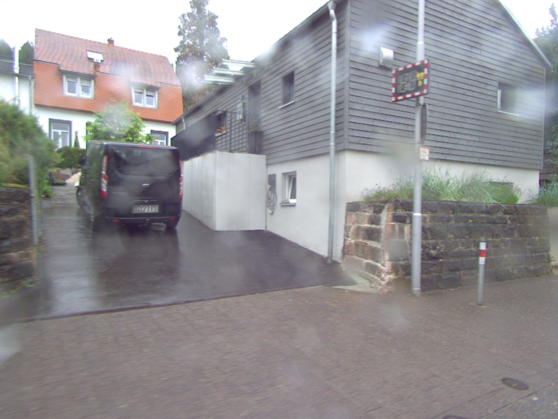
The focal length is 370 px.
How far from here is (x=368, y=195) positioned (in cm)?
747

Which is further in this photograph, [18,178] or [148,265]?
[148,265]

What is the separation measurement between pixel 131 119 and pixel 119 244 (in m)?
15.1

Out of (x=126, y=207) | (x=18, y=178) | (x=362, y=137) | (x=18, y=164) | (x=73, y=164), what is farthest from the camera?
(x=73, y=164)

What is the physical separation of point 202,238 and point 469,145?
7.04 metres

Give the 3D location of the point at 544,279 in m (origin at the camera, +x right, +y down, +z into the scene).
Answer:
(5.05, 1.28, 7.24)

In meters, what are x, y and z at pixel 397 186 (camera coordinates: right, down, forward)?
(2.20, -0.41, 7.03)

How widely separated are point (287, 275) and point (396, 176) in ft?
10.5

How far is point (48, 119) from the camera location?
2602 centimetres

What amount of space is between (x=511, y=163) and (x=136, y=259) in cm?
967

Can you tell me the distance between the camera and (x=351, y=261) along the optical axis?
6.85 meters

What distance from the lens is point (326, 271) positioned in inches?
288

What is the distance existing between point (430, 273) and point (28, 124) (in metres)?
7.21

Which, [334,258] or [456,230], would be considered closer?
[456,230]

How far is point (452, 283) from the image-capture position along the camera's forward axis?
21.2ft

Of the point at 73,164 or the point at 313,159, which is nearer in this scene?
the point at 313,159

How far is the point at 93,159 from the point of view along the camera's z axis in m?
7.67

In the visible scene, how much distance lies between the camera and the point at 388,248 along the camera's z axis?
5925 mm

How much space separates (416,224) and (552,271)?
5.90m

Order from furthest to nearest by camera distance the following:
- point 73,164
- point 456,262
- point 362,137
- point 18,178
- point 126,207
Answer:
point 73,164 → point 126,207 → point 362,137 → point 456,262 → point 18,178

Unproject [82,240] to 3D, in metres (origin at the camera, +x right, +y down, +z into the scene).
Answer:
(-3.86, 0.59, 7.26)

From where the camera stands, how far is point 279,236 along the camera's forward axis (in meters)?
9.21

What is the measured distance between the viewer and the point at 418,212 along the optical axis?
6.25m
